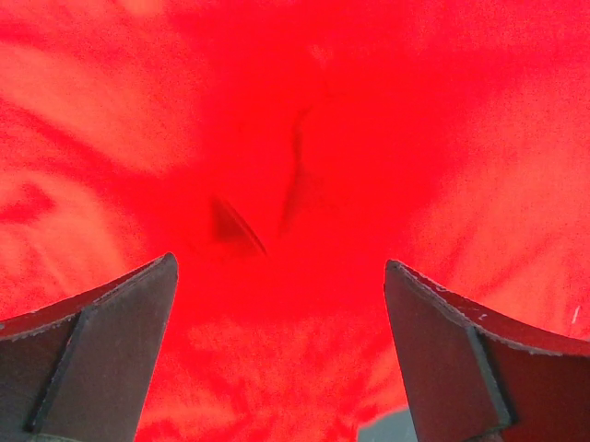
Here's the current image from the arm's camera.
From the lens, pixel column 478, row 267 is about 10.1 inches away.
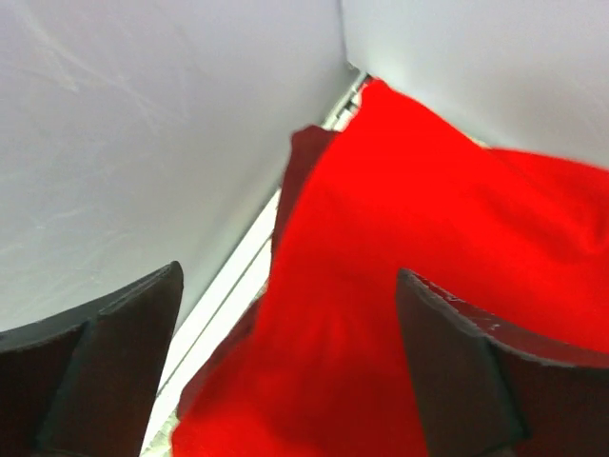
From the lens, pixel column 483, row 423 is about 3.0 inches away.
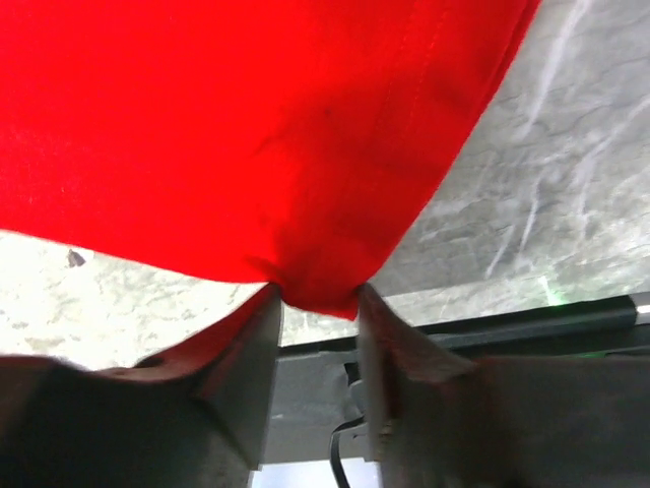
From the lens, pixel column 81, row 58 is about 3.7 inches away.
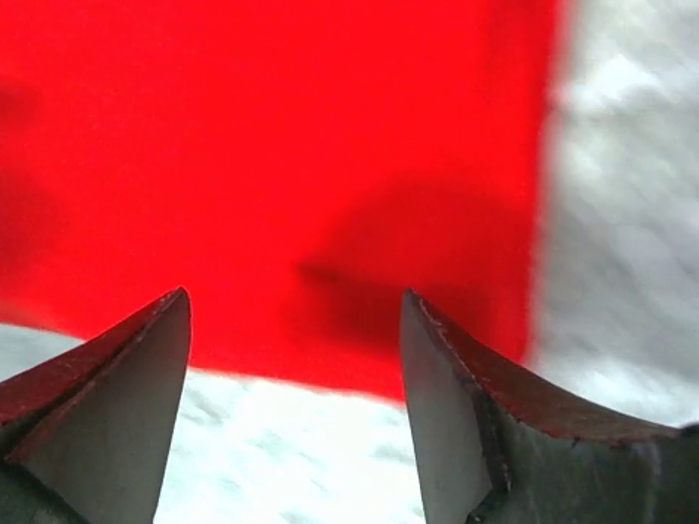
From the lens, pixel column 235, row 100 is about 6.7 inches away.
